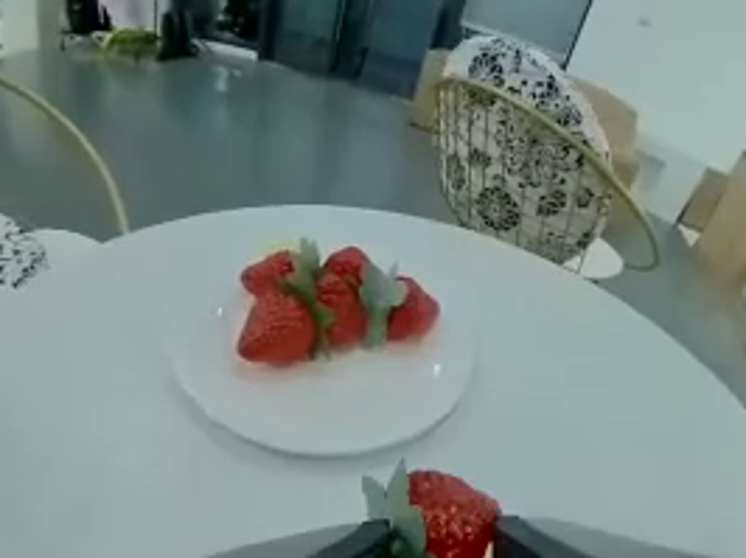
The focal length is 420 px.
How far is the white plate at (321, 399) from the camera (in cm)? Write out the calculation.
Physical span ≈ 13.2 cm
Edge pixels: (172, 368), (462, 396)
Span in the image = √((462 - 172)² + (396 - 368)²) = 291 px
Depth = focal length · physical span / span in the image = 420 · 13.2 / 291 = 19.1 cm
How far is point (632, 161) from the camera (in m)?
2.051
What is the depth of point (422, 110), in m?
2.896
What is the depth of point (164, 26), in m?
2.835
